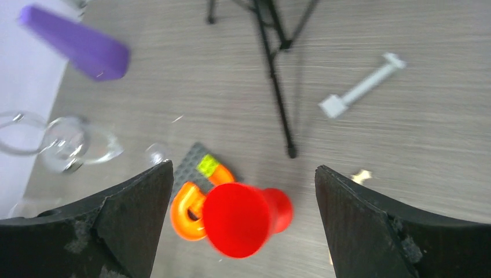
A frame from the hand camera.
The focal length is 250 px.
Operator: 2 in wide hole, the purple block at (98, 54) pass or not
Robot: no
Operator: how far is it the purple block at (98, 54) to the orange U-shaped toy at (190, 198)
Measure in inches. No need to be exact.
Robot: Close to 16 in.
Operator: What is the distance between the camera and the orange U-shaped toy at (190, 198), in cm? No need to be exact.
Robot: I'd say 46 cm.
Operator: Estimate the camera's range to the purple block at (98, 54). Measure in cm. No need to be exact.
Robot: Close to 56 cm.
